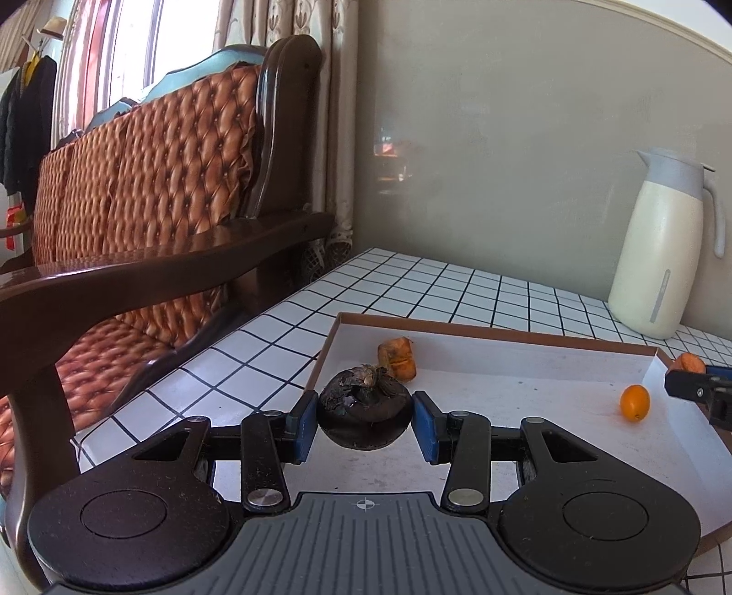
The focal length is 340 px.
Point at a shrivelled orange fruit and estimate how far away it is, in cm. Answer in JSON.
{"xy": [397, 358], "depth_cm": 25.8}
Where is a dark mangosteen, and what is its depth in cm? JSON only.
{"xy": [363, 412], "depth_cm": 13.2}
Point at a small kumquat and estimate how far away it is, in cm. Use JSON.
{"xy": [634, 402], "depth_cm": 21.8}
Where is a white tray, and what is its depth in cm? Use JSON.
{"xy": [494, 336], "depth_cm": 27.2}
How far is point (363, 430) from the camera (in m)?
0.13
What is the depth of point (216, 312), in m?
0.50
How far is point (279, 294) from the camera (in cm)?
54.7
